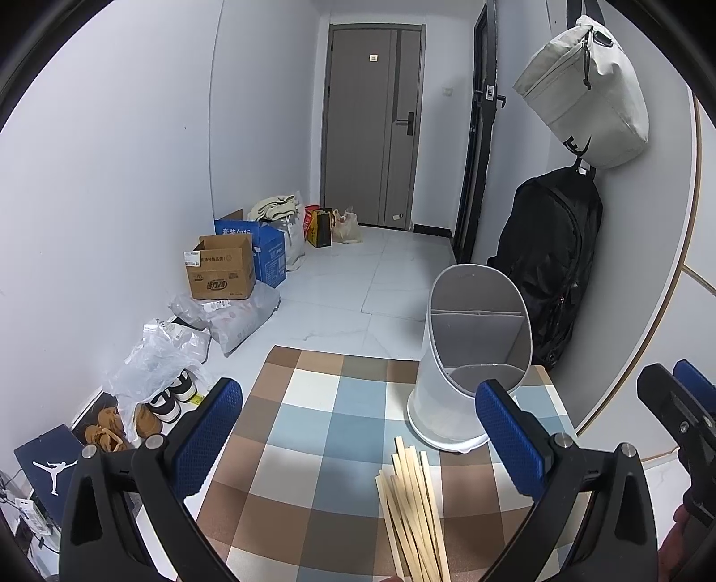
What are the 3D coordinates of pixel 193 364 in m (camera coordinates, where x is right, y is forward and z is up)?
(-0.510, 0.736, -0.182)

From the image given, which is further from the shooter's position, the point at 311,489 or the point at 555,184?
the point at 555,184

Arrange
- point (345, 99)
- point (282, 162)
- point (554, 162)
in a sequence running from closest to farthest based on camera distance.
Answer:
point (554, 162)
point (282, 162)
point (345, 99)

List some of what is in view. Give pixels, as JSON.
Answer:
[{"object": "dark shoebox", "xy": [45, 466]}]

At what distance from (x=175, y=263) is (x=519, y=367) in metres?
1.158

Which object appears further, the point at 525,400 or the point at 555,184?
the point at 555,184

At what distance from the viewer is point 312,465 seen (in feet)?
0.801

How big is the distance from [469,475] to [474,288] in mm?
201

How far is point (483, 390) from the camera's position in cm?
9.6

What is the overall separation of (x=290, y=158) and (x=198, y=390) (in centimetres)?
173.1

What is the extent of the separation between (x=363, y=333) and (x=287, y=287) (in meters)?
0.526

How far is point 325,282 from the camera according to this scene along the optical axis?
146.9 cm

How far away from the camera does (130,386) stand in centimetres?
57.1

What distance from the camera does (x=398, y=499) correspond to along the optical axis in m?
0.215

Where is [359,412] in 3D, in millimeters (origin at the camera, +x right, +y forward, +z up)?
(3, 311, -126)

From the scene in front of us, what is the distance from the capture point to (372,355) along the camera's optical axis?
101.2 cm

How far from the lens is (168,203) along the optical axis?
0.823m

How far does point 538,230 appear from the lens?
39.0 centimetres
